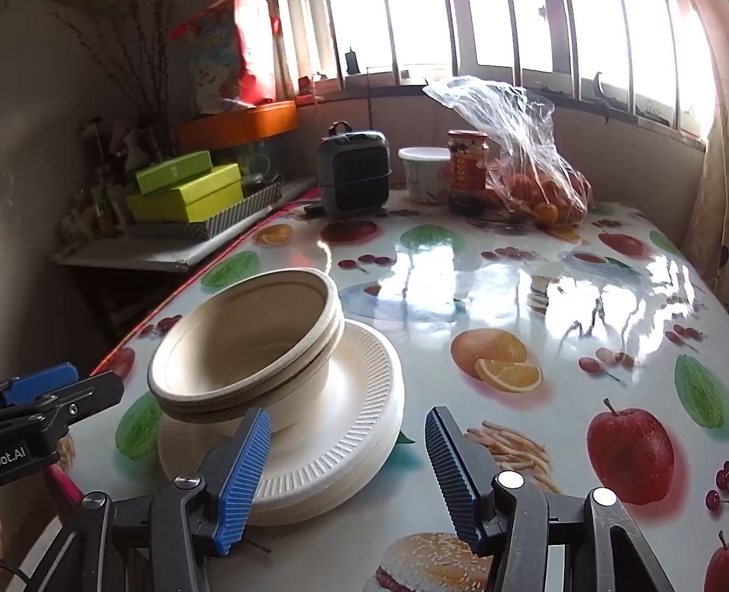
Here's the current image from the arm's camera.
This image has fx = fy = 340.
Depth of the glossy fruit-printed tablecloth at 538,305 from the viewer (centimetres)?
Its depth is about 30.4 cm.
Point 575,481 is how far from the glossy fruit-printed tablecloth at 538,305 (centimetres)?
My estimate is 18.6 cm.
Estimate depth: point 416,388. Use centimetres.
It's 23.6 cm away.
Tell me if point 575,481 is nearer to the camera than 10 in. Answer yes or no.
yes
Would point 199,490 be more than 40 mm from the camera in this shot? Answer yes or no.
yes
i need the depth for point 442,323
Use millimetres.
Roughly 295 mm.
